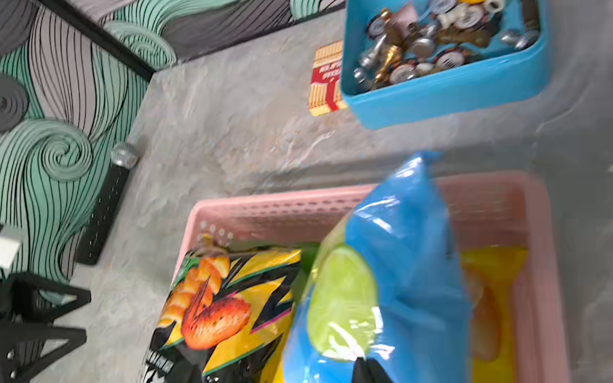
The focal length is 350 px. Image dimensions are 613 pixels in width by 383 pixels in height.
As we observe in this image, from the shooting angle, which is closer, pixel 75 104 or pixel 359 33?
pixel 359 33

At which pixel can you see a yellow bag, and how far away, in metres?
(492, 355), 0.241 metres

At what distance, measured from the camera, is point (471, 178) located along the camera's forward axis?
26.1 centimetres

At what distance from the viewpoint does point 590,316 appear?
0.270 meters

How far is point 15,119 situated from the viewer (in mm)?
627

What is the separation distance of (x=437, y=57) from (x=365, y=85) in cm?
7.8

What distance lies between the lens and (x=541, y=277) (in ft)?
0.723

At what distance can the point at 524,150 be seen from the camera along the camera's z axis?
327 millimetres

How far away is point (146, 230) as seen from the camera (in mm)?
576

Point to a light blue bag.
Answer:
(410, 281)

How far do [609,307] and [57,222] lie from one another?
0.844 meters

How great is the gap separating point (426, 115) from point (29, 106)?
734mm

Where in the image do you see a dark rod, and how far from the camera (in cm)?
(105,210), 64.5 cm

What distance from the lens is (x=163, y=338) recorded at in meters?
0.278

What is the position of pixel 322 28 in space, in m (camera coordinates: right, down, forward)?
(0.021, -0.228, 0.526)

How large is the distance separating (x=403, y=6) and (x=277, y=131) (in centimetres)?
20.8

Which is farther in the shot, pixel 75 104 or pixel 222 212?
pixel 75 104

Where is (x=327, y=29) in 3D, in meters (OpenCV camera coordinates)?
(0.029, -0.224, 0.521)

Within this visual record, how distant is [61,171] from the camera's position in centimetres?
69.7

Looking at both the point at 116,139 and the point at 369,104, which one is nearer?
the point at 369,104
